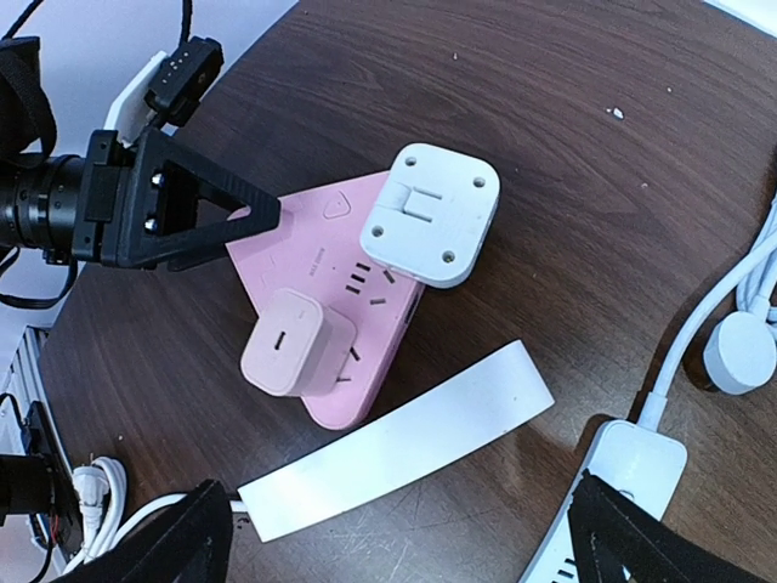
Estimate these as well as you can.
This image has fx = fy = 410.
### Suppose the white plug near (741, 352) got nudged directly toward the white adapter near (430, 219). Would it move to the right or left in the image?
left

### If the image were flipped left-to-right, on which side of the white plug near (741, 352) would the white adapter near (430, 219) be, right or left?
right

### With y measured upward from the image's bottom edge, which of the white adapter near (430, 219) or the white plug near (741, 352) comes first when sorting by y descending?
the white adapter

